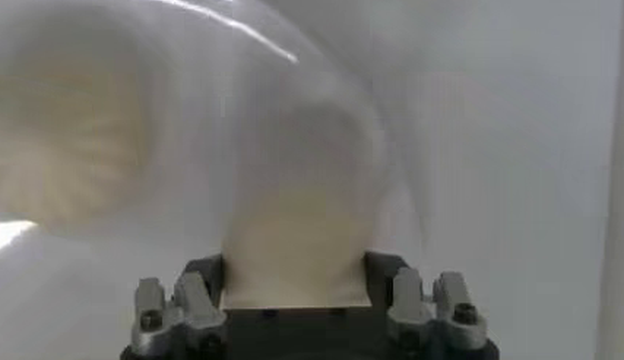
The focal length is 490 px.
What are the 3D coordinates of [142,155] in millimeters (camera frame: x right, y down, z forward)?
(-91, -13, 254)

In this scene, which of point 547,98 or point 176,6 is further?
point 547,98

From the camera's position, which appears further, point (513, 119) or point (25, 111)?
point (513, 119)

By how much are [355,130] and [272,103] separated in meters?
0.048

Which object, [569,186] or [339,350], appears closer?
[339,350]

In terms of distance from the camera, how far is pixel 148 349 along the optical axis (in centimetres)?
14.0

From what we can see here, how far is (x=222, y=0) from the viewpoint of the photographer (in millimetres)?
254

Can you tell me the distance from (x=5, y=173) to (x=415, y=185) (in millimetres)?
233

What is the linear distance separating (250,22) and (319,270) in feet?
0.441

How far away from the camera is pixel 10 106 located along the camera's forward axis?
22.9 centimetres

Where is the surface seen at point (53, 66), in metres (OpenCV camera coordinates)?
(-0.136, -0.060, 0.244)

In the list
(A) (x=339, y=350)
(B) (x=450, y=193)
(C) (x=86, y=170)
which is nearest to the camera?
(A) (x=339, y=350)

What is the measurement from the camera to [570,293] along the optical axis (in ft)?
1.116

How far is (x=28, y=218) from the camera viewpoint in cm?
24.7

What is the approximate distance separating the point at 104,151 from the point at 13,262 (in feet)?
0.271

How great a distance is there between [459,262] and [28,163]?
25.6 centimetres

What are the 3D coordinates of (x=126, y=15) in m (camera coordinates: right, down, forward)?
(-0.099, -0.087, 0.248)

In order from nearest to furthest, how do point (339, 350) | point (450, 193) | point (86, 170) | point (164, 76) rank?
point (339, 350)
point (86, 170)
point (164, 76)
point (450, 193)

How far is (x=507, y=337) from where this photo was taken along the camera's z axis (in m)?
0.328

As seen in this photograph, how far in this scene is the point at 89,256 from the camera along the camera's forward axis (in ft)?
0.842

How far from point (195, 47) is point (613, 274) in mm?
313

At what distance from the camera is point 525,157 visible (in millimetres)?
328

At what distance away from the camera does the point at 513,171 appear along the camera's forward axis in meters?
0.326
